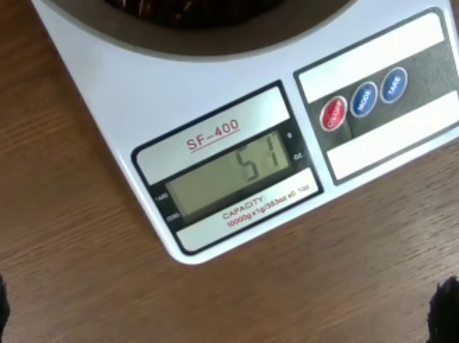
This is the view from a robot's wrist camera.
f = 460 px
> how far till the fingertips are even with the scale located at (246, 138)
10.0 centimeters
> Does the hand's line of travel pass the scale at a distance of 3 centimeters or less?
Yes
